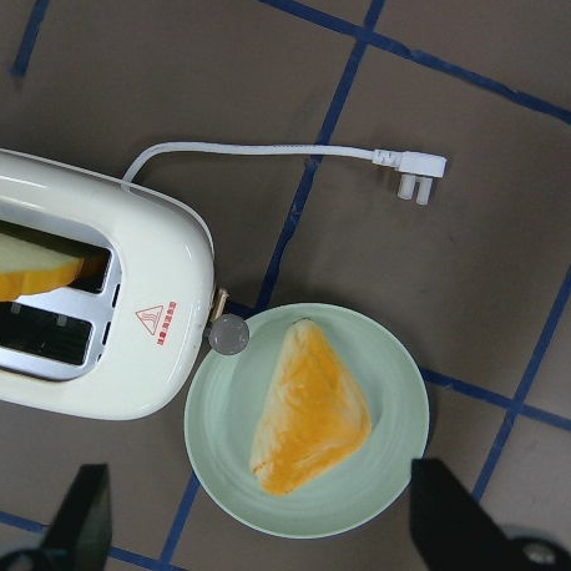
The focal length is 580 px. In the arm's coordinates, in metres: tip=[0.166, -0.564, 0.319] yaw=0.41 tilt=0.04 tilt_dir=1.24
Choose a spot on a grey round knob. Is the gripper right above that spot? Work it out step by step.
Grey round knob: at (230, 334)
Spot straight below the gripper: (228, 351)
Offset right in the picture ≈ 0.001 m
Offset up in the picture ≈ 0.010 m
Picture right, in the arm's axes = (cos(yaw), sin(yaw)) = (cos(0.41), sin(0.41)) = (0.917, 0.399)
Picture up, in the arm's axes = (-sin(yaw), cos(yaw)) = (-0.399, 0.917)
Move = offset right × picture right + offset up × picture up = 0.001 × (0.917, 0.399) + 0.010 × (-0.399, 0.917) = (-0.003, 0.010) m
Goal = tip + move = (0.166, -0.564) + (-0.003, 0.010) = (0.163, -0.554) m
Distance to move = √((-0.003)² + 0.010²) = 0.010 m
Lined up (within 0.02 m)? 0.010 < 0.02, so yes
